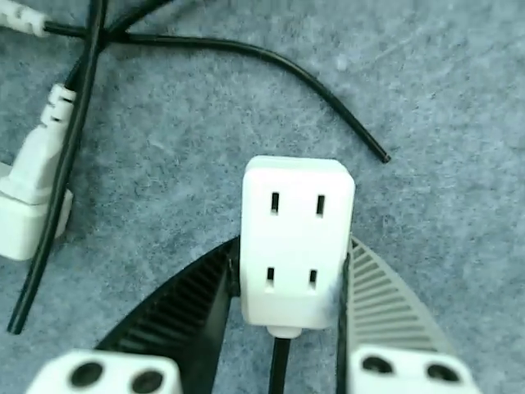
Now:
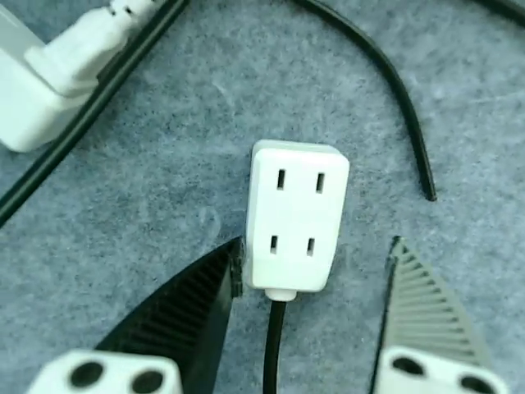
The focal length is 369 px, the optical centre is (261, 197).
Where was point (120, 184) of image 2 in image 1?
[120, 255]
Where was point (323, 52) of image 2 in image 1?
[228, 76]
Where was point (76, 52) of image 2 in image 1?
[30, 168]
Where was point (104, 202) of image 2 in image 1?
[115, 275]
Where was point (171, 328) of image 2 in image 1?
on the gripper
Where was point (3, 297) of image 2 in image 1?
hidden
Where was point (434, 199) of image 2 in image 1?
[387, 159]
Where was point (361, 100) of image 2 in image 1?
[280, 101]
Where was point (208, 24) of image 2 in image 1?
[127, 98]
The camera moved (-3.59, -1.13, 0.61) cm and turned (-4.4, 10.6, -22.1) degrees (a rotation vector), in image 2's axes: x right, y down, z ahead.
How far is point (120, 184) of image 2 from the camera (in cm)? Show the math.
Match in image 1: (120, 255)
Lens distortion: small
Corrected for the turn = (120, 255) rotated by (4.4, -10.6, 22.1) degrees = (30, 155)
Parallax in x = 30 − 120 = -90 px
Pixels from centre = 30 − 261 = -231 px
Depth = (focal length × move right − pixels from centre × move ahead) / parallax = (369 × (-3.59) − (-231) × 0.61) / (-90) = (-1324.71 − (-140.91)) / (-90) = -1183.8 / (-90) = 13.2 cm
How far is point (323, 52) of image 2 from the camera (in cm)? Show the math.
Match in image 1: (228, 76)
Lens distortion: small
Corrected for the turn = (228, 76) rotated by (4.4, -10.6, 22.1) degrees = (214, 24)
Parallax in x = 214 − 323 = -109 px
Pixels from centre = 214 − 261 = -47 px
Depth = (focal length × move right − pixels from centre × move ahead) / parallax = (369 × (-3.59) − (-47) × 0.61) / (-109) = (-1324.71 − (-28.67)) / (-109) = -1296.04 / (-109) = 11.9 cm
